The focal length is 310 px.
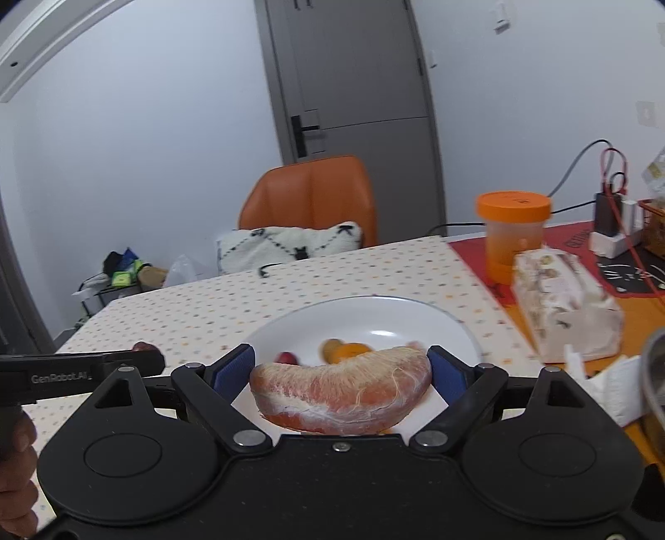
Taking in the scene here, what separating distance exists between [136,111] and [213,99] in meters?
0.53

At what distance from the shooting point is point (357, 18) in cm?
128.3

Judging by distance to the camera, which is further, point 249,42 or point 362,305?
point 249,42

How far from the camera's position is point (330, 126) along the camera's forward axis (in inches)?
60.32

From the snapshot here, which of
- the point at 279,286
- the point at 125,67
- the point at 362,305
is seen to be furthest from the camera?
the point at 125,67

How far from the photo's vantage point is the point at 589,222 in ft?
1.63

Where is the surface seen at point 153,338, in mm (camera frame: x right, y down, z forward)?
(-268, 91, 380)

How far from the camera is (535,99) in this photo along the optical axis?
27.27 inches

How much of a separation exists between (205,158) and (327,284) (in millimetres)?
1500

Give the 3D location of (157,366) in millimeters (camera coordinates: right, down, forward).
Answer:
(-119, 59, 170)

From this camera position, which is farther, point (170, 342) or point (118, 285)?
point (118, 285)

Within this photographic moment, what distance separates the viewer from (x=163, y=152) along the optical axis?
1.51 meters

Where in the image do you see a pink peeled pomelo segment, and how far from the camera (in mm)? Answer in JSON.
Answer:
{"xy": [341, 389], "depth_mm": 100}

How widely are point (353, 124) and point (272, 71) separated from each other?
0.55 meters

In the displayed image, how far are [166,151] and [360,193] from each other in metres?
1.36

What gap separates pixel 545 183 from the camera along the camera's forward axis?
78.8 centimetres

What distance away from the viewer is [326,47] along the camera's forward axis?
1.35 m

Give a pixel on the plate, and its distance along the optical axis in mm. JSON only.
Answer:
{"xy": [374, 315], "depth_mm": 300}

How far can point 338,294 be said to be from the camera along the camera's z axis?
1.350 ft
